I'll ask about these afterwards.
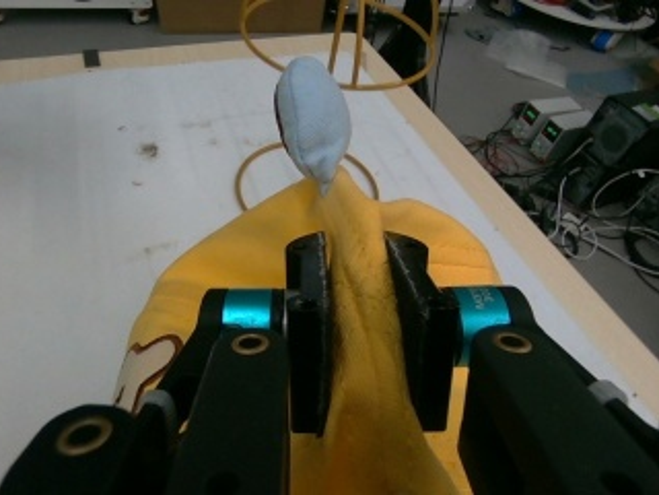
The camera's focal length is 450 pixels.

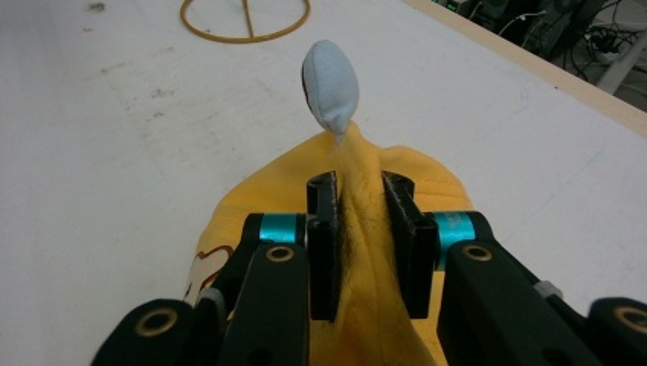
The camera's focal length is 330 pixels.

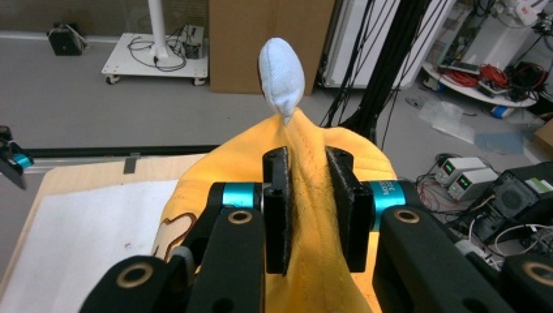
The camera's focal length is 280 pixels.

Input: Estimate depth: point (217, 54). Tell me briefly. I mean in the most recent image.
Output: I'd estimate 183.8 cm.
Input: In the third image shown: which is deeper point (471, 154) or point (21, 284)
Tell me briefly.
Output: That's point (471, 154).
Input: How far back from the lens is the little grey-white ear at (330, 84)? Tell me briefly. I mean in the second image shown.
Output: The camera is 12.3 cm from the little grey-white ear at (330, 84).
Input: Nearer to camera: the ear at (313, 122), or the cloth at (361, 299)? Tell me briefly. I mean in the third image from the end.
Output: The cloth.
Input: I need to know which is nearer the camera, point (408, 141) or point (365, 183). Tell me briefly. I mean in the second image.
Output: Point (365, 183) is nearer the lens.
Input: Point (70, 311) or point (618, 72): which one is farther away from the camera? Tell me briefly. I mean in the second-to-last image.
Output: The farther one is point (618, 72).
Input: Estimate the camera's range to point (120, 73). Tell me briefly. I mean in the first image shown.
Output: Maybe 58.3 cm.
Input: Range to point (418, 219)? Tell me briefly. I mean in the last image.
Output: 6.5 cm.
